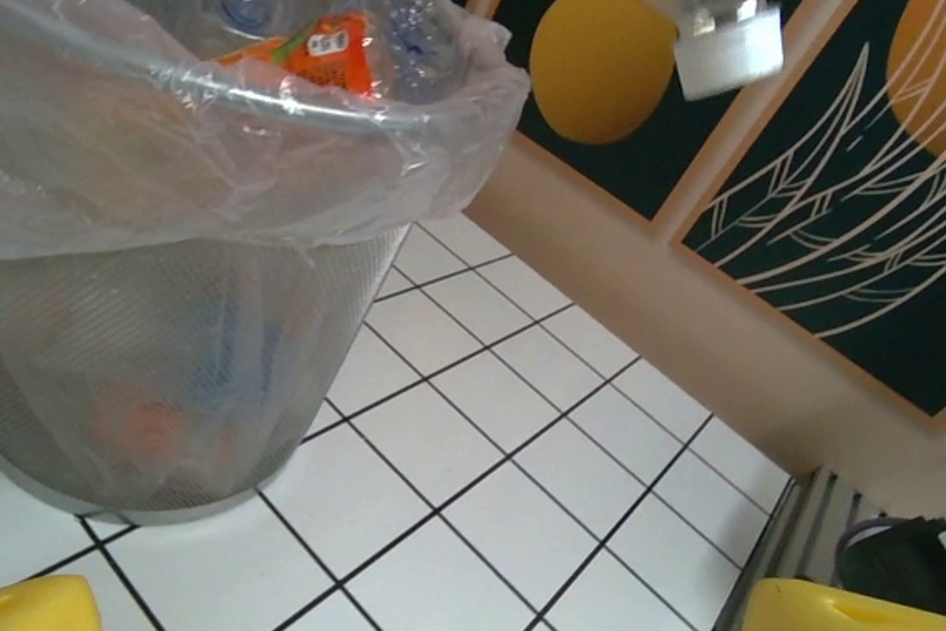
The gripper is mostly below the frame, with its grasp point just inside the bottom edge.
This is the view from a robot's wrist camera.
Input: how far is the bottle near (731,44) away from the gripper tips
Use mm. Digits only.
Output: 199
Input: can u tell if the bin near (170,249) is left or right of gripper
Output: left
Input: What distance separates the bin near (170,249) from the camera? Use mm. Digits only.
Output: 248
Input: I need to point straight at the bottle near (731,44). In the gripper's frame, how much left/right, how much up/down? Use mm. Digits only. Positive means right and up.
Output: +97, +73
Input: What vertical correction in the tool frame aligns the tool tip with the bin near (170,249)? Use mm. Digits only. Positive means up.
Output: +3
